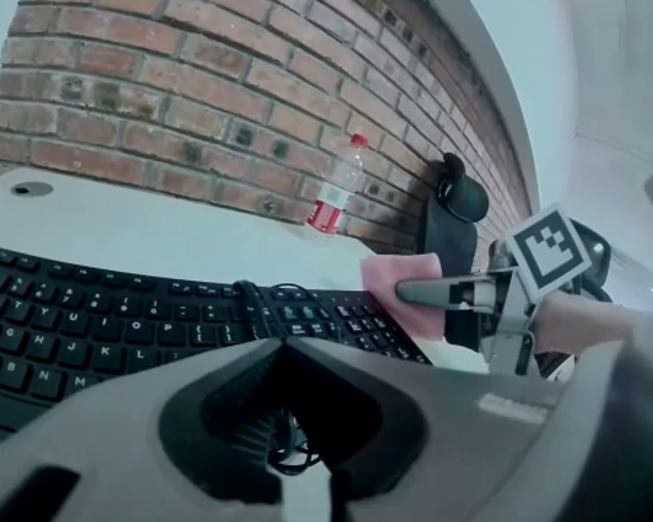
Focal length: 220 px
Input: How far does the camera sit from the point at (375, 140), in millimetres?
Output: 508
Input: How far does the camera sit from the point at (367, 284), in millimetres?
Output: 287
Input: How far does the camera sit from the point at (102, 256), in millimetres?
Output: 146
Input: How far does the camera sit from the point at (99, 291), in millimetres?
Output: 96
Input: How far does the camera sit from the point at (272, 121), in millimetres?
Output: 360
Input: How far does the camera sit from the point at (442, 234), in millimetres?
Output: 602
